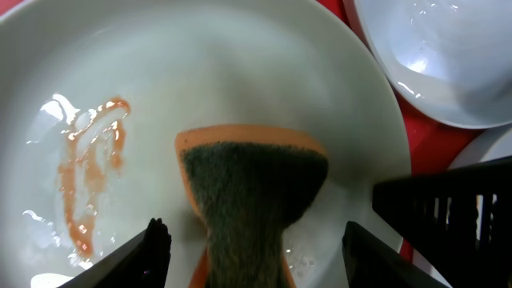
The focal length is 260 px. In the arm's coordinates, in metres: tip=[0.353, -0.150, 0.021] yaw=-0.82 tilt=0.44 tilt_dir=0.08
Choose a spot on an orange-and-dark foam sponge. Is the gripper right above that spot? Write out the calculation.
Orange-and-dark foam sponge: pixel (253, 166)
Going straight down, the gripper lands at: (253, 236)
Gap right in the image ≈ -0.002 m
Gap up in the image ≈ 0.028 m
Image right, in the arm's axes = (cos(yaw), sin(yaw)) = (cos(-0.82), sin(-0.82)) = (0.682, -0.731)
Image up, in the arm's axes = (-sin(yaw), cos(yaw)) = (0.731, 0.682)
Move = gap right * image right + gap up * image up = -0.002 * (0.682, -0.731) + 0.028 * (0.731, 0.682) = (0.019, 0.021) m
Goal = tip + move = (0.353, -0.150) + (0.019, 0.021) = (0.372, -0.129) m
Length of the move = sqrt(0.019^2 + 0.021^2) = 0.028 m
Lined up (within 0.02 m)? 0.028 >= 0.02, so no
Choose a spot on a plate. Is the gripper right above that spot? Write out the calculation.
Plate: pixel (154, 68)
Going straight down, the gripper lands at: (253, 236)
Gap right in the image ≈ -0.034 m
Gap up in the image ≈ 0.063 m
Image right, in the arm's axes = (cos(yaw), sin(yaw)) = (cos(-0.82), sin(-0.82)) = (0.682, -0.731)
Image up, in the arm's axes = (-sin(yaw), cos(yaw)) = (0.731, 0.682)
Move = gap right * image right + gap up * image up = -0.034 * (0.682, -0.731) + 0.063 * (0.731, 0.682) = (0.023, 0.068) m
Goal = tip + move = (0.353, -0.150) + (0.023, 0.068) = (0.376, -0.082) m
Length of the move = sqrt(0.023^2 + 0.068^2) = 0.072 m
Lined up (within 0.02 m)? 0.072 >= 0.02, so no
